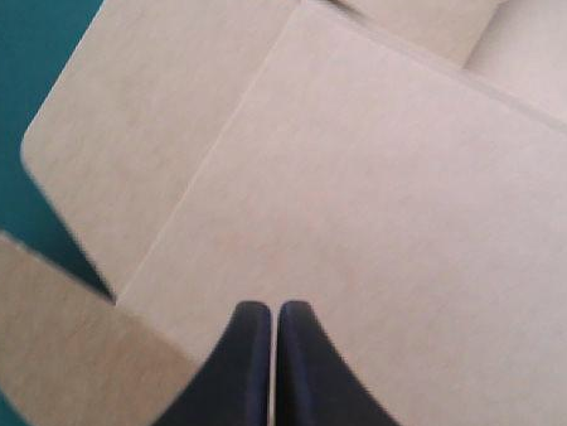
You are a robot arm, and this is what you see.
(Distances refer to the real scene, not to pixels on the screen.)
Measured point to point, the point at (534,68) and the point at (30,407) are 347 mm apart.
Measured point to point, the point at (476,392) and the point at (51,155) are 240 mm apart.
Measured point to point, the point at (192,397) and the point at (495,328) are 218 mm apart.
Of the point at (495,328) and the point at (51,155), the lower depth value goes to the point at (495,328).
The point at (30,407) is at a depth of 343 mm.
As far as I can tell, the point at (476,392) is 273 mm from the camera.
When the point at (192,397) and the point at (534,68) are compared by camera distance, the farther is the point at (534,68).
The range from the camera to the point at (141,117) is 322 mm.
